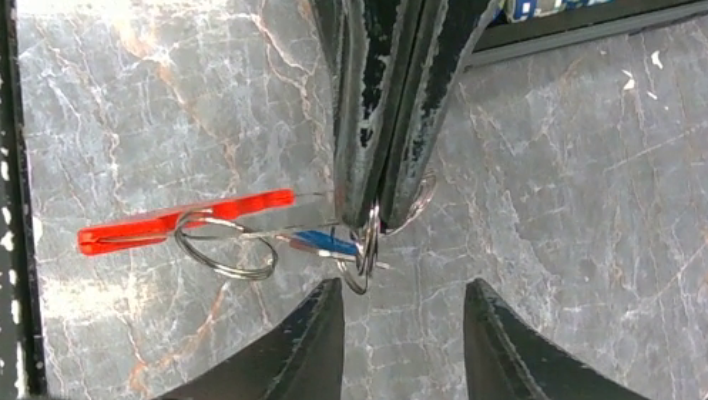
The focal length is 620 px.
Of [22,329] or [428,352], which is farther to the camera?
[428,352]

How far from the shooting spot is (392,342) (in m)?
0.342

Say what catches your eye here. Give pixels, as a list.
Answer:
- keyring (230, 251)

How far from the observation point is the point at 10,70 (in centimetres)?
30.0

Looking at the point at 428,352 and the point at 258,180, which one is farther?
the point at 428,352

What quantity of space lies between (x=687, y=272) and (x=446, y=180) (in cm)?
17.7

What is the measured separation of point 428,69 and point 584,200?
0.976 feet

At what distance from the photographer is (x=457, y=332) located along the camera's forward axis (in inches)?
13.75

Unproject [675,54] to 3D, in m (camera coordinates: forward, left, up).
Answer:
(0.370, -0.201, 0.091)

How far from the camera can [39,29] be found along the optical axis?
0.302 m

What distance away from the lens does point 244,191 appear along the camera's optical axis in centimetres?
32.3

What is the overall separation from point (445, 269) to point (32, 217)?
0.689 ft

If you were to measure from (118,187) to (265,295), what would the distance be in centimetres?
9.0

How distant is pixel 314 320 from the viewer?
0.374ft

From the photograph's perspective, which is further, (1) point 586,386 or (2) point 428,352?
(2) point 428,352

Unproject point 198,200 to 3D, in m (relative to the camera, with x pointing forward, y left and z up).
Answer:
(0.318, 0.077, 0.000)

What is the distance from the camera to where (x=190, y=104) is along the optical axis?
0.316 meters

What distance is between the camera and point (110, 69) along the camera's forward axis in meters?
0.308
